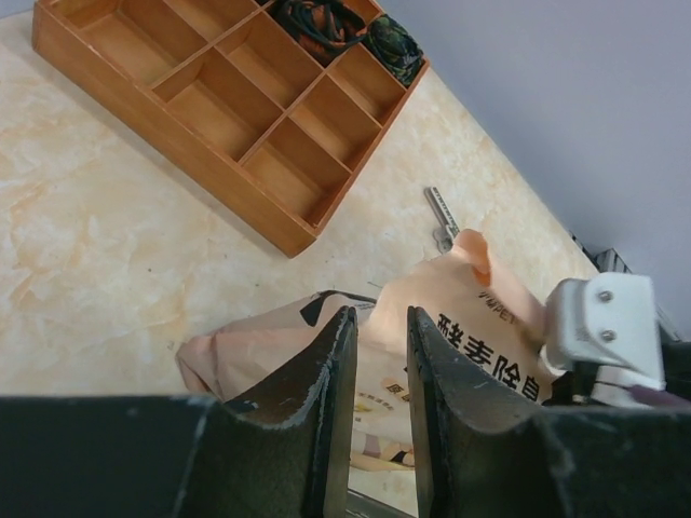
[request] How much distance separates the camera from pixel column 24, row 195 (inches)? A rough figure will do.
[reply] 13 in.
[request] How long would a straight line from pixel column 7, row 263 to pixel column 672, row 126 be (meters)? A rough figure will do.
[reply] 0.80 m.
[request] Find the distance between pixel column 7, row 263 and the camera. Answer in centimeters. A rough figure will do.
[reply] 32 cm.
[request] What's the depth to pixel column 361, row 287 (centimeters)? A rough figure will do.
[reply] 47 cm.
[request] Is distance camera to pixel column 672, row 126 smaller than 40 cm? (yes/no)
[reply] No.
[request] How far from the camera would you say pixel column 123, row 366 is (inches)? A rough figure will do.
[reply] 13 in.
